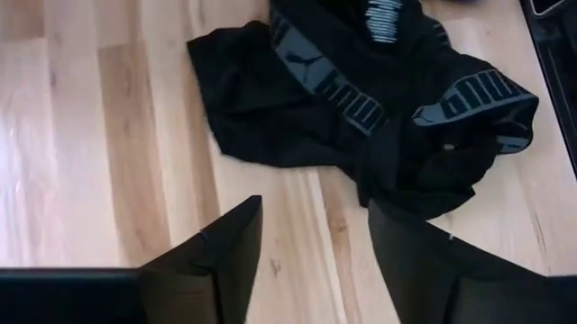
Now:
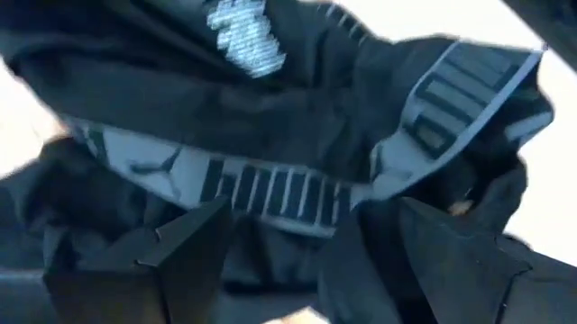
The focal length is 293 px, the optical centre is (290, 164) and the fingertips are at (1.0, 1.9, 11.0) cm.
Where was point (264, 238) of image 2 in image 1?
[340, 122]
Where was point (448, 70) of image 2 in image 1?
[479, 80]
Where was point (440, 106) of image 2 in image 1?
[464, 95]
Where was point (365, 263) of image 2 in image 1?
[392, 146]
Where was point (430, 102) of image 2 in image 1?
[460, 91]
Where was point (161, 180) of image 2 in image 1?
[300, 68]
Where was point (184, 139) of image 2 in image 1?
[325, 52]
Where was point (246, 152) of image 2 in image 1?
[350, 78]
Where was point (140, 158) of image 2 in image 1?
[296, 51]
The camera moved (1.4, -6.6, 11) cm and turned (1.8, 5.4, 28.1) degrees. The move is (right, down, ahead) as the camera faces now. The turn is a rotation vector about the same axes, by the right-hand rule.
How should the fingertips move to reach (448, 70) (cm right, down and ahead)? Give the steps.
Match in image 1: (479, 80)
Lens distortion: small
Corrected for the turn = (479, 80) rotated by (-1.8, -5.4, -28.1) degrees = (386, 25)
Parallax in x = 386 - 448 = -62 px
Pixels from centre = 386 - 290 = 96 px
Depth = (focal length · move right - pixels from centre · move ahead) / parallax = (293 · 1.4 - 96 · 11) / (-62) = (410.2 - 1056) / (-62) = -645.8 / (-62) = 10.4 cm
Right of the camera = (x - centre x) · depth / focal length = (448 - 290) · 10.4 / 293 = 5.6 cm
Down from the camera = (y - centre y) · depth / focal length = (70 - 164) · 10.4 / 293 = -3.3 cm
From the fingertips = (right, down, depth) - fingertips = (5.6, -3.3, 10.4) - (1.0, 1.9, 11.0) = (4.6, -5.2, -0.6) cm
If I closed now, would that point be between the fingertips? no
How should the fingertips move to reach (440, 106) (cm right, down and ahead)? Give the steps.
Match in image 1: (464, 95)
Lens distortion: small
Corrected for the turn = (464, 95) rotated by (-1.8, -5.4, -28.1) degrees = (381, 44)
Parallax in y = 44 - 106 = -62 px
Pixels from centre = 44 - 164 = -120 px
Depth = (focal length · move down - pixels from centre · move ahead) / parallax = (293 · (-6.6) - (-120) · 11) / (-62) = (-1933.8 - (-1320)) / (-62) = -613.8 / (-62) = 9.9 cm
Right of the camera = (x - centre x) · depth / focal length = (440 - 290) · 9.9 / 293 = 5.1 cm
Down from the camera = (y - centre y) · depth / focal length = (106 - 164) · 9.9 / 293 = -2.0 cm
From the fingertips = (right, down, depth) - fingertips = (5.1, -2.0, 9.9) - (1.0, 1.9, 11.0) = (4.1, -3.9, -1.1) cm
If I closed now, would that point be between the fingertips? no
